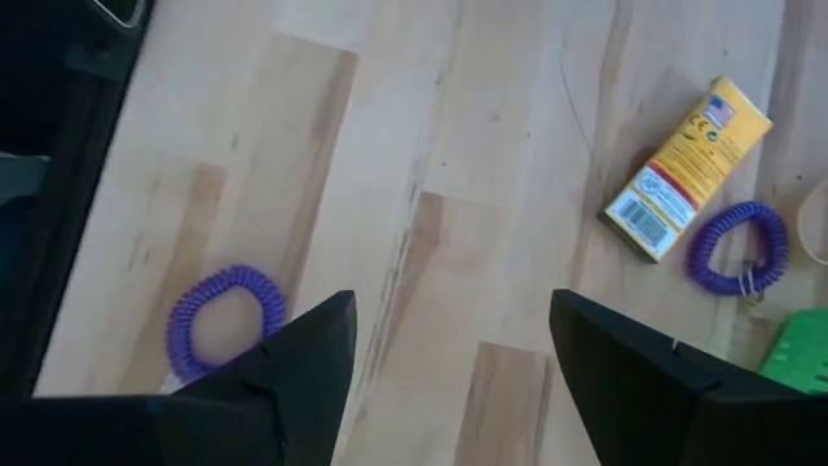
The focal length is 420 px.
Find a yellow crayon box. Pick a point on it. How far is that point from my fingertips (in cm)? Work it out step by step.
Where the fingertips would meet: at (463, 304), depth ~ 10.9 cm
Yellow crayon box: at (651, 212), depth ~ 20.2 cm
Forward = object depth - fingertip depth = 20.2 - 10.9 = 9.3 cm
Right of the fingertips ~ 10.0 cm
Down from the fingertips ~ -2.8 cm
Distance = sqrt(forward**2 + right**2 + down**2) = sqrt(9.3**2 + 10.0**2 + (-2.8)**2) = 13.9 cm
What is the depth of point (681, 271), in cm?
21.6
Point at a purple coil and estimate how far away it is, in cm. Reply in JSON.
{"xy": [239, 276], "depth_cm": 18.2}
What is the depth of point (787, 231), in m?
0.224
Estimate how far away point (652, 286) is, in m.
0.213
